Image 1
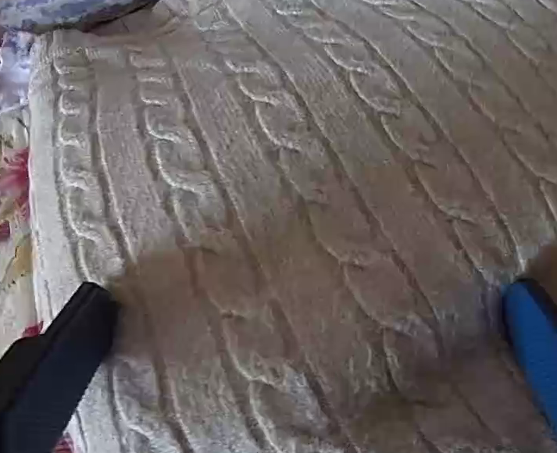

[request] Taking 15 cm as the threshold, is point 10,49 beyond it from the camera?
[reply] yes
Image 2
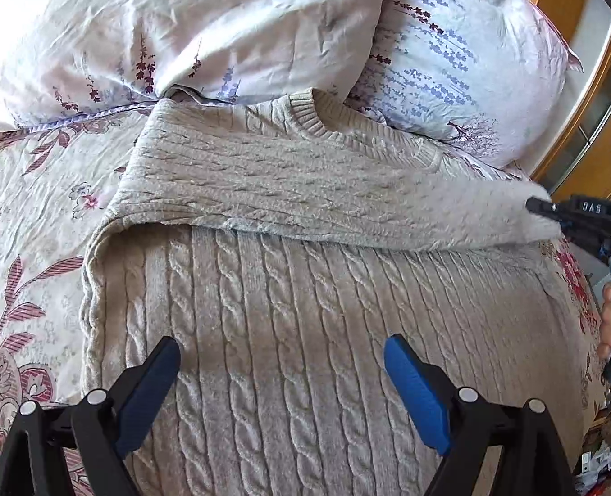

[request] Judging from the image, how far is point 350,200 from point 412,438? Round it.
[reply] 16 cm
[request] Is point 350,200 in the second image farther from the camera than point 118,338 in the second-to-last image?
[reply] yes
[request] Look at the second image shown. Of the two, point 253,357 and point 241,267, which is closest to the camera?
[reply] point 253,357
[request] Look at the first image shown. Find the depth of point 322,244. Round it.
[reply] 12 cm
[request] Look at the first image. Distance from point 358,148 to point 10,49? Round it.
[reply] 18 cm
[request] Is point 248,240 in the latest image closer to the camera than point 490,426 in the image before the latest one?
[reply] no
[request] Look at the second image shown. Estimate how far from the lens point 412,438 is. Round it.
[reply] 12 cm
